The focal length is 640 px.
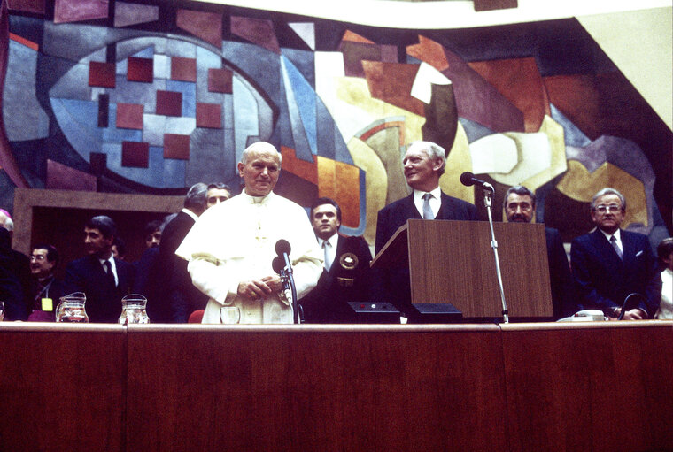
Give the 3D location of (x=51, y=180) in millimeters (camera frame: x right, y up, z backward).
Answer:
(-2530, 401, -5703)

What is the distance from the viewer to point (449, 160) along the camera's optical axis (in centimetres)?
680

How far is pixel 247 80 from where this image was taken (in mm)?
6500

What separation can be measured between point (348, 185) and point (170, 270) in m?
3.15

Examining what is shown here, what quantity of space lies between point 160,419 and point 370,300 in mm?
2100

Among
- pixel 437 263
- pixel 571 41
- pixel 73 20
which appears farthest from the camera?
pixel 571 41

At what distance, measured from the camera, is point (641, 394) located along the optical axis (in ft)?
6.72

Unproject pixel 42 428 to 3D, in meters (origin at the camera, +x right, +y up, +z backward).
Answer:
(-0.71, -0.49, -1.55)

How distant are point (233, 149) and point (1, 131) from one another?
2039 millimetres

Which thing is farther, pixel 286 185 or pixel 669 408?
pixel 286 185

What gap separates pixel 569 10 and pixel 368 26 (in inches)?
88.9

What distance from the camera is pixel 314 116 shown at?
660 centimetres

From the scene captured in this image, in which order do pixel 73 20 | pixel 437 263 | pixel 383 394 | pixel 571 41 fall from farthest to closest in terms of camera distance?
1. pixel 571 41
2. pixel 73 20
3. pixel 437 263
4. pixel 383 394

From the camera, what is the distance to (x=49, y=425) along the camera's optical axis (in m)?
1.55

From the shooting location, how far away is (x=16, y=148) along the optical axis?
562cm

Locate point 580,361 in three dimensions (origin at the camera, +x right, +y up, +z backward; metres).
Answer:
(0.76, -0.42, -2.01)

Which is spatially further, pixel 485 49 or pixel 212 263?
pixel 485 49

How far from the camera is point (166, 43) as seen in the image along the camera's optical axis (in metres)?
6.32

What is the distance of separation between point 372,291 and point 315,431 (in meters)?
1.97

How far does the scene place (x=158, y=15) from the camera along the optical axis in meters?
6.33

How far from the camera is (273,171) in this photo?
292 centimetres

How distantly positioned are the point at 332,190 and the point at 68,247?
8.49 ft

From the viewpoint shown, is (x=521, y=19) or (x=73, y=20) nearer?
(x=73, y=20)
